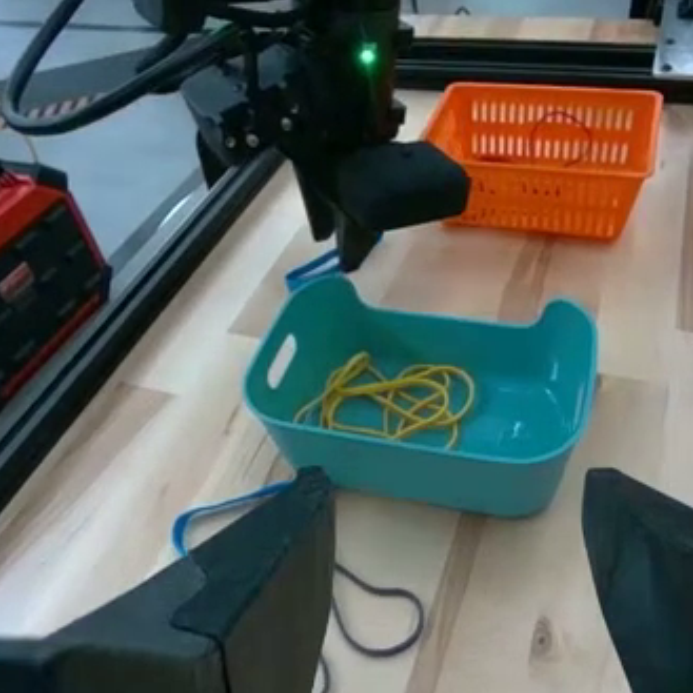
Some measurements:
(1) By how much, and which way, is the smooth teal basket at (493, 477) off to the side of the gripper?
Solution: Right 0.03m
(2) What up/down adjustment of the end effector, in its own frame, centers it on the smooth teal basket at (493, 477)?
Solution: Down 0.08m
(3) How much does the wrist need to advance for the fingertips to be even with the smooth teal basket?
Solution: 0.16m
